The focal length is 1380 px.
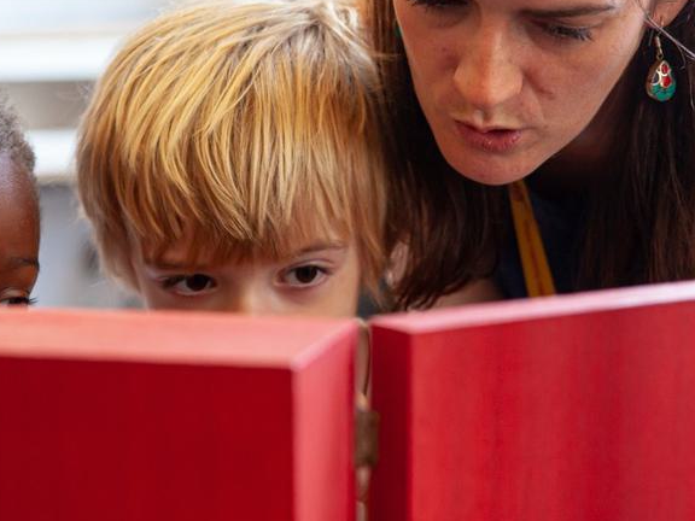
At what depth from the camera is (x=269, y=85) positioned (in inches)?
47.6

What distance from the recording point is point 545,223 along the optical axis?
1340 millimetres

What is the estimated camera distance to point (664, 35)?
3.75ft

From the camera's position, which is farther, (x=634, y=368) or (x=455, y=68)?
(x=455, y=68)

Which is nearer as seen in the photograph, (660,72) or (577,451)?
(577,451)

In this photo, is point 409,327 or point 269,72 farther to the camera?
point 269,72

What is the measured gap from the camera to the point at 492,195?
1323 mm

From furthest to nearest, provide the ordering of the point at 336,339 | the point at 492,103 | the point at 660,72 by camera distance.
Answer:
the point at 660,72 → the point at 492,103 → the point at 336,339

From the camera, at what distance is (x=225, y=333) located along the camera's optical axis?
0.60 m

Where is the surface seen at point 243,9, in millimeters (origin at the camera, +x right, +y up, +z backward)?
(-99, 239, -1307)

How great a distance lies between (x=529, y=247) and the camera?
1.34 metres

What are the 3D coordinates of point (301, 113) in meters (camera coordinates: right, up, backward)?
(-0.04, 0.13, -1.20)

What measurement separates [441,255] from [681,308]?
645 mm

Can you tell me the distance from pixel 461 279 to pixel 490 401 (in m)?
0.73

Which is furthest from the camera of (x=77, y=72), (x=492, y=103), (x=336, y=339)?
(x=77, y=72)

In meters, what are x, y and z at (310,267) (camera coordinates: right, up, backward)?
(-0.03, -0.01, -1.22)

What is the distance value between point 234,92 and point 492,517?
62 centimetres

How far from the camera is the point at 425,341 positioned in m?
0.62

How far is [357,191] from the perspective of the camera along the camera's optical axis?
1225 mm

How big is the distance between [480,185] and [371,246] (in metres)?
0.12

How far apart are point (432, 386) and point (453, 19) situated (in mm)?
441

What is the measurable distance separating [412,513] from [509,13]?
44cm

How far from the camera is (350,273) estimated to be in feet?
4.08
